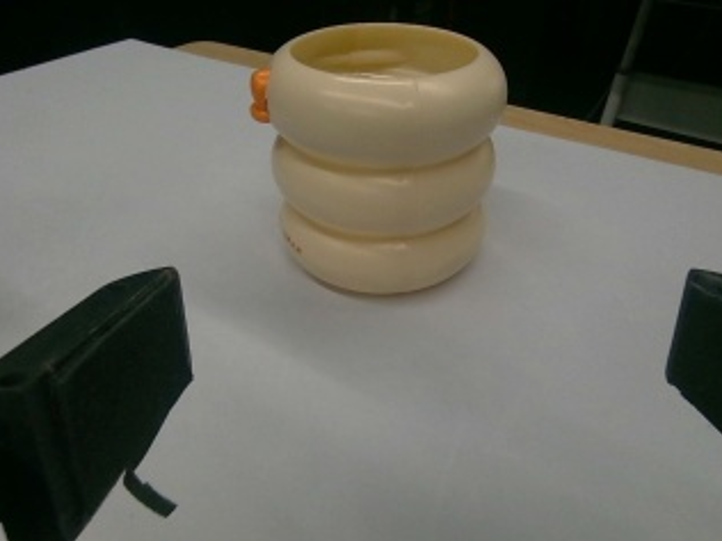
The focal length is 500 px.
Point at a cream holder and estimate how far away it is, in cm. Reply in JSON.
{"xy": [380, 97], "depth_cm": 17.3}
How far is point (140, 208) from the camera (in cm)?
29.1
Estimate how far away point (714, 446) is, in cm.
17.5
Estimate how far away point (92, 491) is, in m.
0.063
